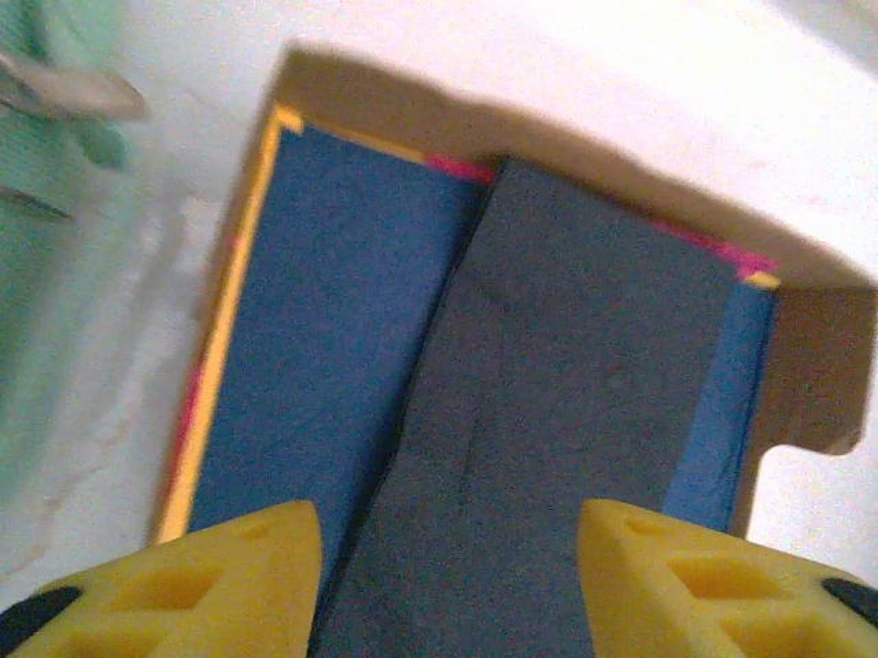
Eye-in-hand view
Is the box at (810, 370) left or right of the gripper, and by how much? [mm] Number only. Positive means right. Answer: 138
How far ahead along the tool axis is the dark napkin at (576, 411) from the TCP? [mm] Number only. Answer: 87
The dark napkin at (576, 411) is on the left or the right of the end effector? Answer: right
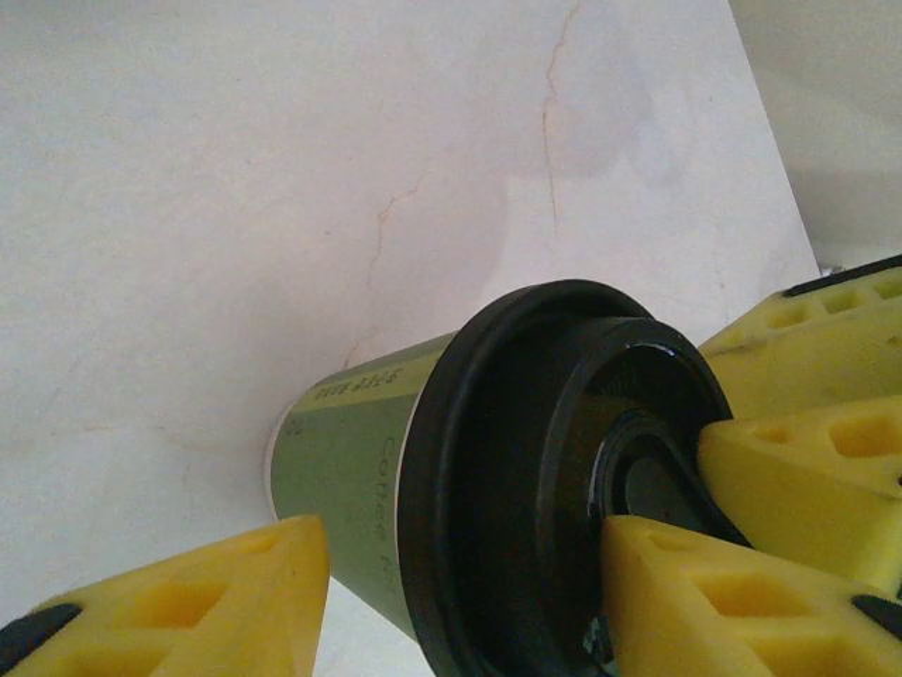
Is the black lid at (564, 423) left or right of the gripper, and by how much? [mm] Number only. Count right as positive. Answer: 16
